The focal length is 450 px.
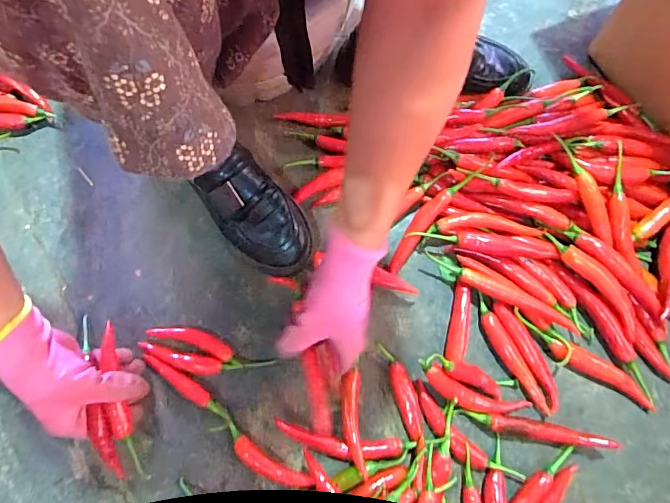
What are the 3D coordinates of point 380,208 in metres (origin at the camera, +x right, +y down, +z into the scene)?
(0.035, -0.034, 0.360)

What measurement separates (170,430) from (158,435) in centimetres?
1.2

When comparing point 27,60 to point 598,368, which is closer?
point 27,60

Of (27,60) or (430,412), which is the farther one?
(430,412)

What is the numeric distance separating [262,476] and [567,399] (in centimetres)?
33.9

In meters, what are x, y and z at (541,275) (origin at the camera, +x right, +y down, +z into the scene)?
(0.232, 0.027, 0.531)

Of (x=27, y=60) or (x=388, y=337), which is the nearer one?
(x=27, y=60)

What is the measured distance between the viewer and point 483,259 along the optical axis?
0.526 metres

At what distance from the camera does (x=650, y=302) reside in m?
0.517

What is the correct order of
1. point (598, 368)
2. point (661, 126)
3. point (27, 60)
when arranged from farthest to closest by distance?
point (661, 126)
point (598, 368)
point (27, 60)

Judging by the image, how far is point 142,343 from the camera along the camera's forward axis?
0.480m

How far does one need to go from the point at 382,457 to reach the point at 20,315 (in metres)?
0.362

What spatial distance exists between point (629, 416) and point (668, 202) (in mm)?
244

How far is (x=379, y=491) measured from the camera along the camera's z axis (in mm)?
448

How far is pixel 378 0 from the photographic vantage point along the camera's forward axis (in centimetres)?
28.9

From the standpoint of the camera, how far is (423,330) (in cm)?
52.1

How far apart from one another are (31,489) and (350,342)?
0.361 m

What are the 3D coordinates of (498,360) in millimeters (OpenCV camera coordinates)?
(178, 120, 513)

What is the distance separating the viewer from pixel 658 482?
513 millimetres

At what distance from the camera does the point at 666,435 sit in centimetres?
51.9

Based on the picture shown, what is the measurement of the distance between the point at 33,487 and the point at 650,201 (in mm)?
749

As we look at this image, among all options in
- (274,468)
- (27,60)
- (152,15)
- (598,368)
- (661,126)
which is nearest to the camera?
(152,15)

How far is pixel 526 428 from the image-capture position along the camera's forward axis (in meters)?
0.486
